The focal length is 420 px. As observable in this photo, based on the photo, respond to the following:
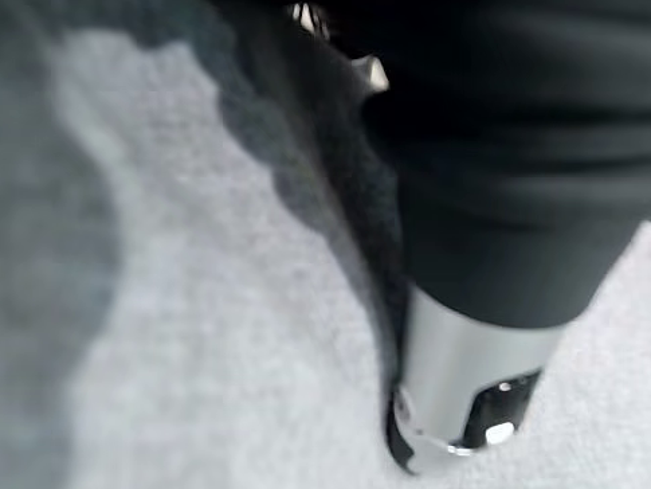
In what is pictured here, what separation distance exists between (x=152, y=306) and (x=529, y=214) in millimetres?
59

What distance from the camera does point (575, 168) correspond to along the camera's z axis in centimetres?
6.1

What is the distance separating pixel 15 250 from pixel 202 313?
0.03 meters

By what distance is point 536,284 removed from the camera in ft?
0.23

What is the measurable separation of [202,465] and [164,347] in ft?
0.06

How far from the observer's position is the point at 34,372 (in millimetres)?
51

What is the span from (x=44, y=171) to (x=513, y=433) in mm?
97

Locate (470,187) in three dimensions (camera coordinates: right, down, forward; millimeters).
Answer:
(22, -9, 65)

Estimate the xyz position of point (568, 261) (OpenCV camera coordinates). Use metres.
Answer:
(0.039, 0.003, 0.069)

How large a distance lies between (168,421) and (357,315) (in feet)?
0.12

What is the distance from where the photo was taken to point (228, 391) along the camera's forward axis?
0.217ft

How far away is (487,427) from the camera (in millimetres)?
83

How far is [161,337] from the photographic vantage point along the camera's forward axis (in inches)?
2.48

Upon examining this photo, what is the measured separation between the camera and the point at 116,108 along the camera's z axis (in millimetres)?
75

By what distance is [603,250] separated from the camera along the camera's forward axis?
2.73 inches

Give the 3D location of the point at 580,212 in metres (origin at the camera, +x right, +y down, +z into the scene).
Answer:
(0.038, -0.005, 0.064)

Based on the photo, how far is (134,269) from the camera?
0.210ft

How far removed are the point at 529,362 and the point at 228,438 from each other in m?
0.06
